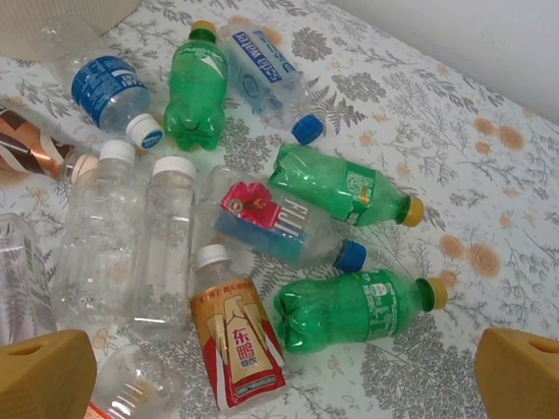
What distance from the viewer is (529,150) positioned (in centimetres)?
54.1

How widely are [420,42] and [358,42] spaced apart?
132 mm

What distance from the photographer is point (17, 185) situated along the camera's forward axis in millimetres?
380

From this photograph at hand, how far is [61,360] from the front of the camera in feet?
0.272

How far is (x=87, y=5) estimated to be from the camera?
16.80 inches

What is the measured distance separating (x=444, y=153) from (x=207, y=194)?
317 millimetres

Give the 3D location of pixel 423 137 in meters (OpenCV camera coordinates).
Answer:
(0.184, -0.092, 0.511)

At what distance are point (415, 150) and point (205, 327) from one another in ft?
1.111

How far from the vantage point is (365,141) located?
0.489m

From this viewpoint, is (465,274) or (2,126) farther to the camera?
(465,274)

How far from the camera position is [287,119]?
1.487 feet

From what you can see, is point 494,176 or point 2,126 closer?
point 2,126

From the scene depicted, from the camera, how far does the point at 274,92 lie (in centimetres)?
42.6

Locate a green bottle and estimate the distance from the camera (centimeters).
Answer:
(353, 312), 33.4 centimeters

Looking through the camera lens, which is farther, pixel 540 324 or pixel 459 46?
pixel 459 46

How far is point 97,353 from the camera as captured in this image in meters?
0.333

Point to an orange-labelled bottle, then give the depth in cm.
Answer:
(236, 343), 30.3 cm

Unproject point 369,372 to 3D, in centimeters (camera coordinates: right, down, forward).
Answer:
(8.3, 15.1, 37.1)

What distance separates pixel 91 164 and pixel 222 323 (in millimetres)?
194
